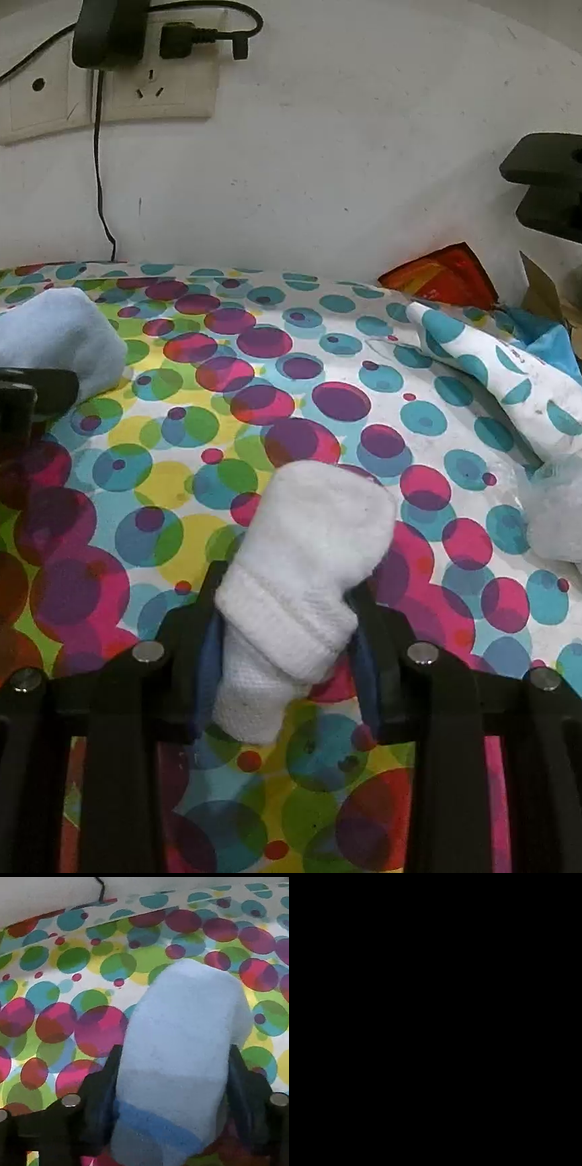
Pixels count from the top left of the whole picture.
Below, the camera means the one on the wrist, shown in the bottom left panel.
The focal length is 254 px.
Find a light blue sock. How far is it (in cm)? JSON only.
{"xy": [181, 1058], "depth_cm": 8.7}
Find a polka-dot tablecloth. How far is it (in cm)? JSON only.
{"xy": [12, 1021], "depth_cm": 13.6}
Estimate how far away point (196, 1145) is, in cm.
7.2
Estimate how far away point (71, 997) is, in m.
0.15
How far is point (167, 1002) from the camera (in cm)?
10.0
